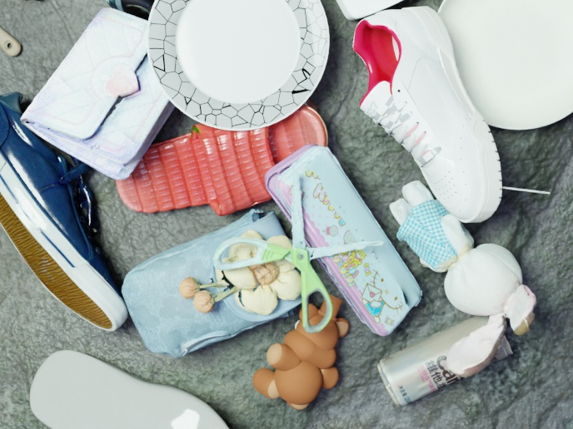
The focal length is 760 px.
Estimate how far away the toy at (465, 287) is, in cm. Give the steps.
Edges: (411, 181), (480, 371)
Physical size across the view ~ 21.2 cm
Size in the image = sqrt((480 - 411)**2 + (371 - 181)**2) = 202 px
Depth = focal length * physical size / size in the image = 760 * 21.2 / 202 = 79.8 cm
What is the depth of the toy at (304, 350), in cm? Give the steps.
Edges: (253, 386), (342, 301)
Physical size across the view ~ 13.4 cm
Size in the image = sqrt((342 - 253)**2 + (386 - 301)**2) = 123 px
Depth = focal length * physical size / size in the image = 760 * 13.4 / 123 = 82.8 cm
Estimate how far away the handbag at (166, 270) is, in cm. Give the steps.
Edges: (128, 308), (286, 233)
Physical size across the view ~ 18.5 cm
Size in the image = sqrt((286 - 128)**2 + (308 - 233)**2) = 175 px
Depth = focal length * physical size / size in the image = 760 * 18.5 / 175 = 80.3 cm
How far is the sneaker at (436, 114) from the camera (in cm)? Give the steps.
Edges: (382, 10), (476, 222)
Physical size across the view ~ 23.3 cm
Size in the image = sqrt((476 - 382)**2 + (222 - 10)**2) = 232 px
Depth = focal length * physical size / size in the image = 760 * 23.3 / 232 = 76.3 cm
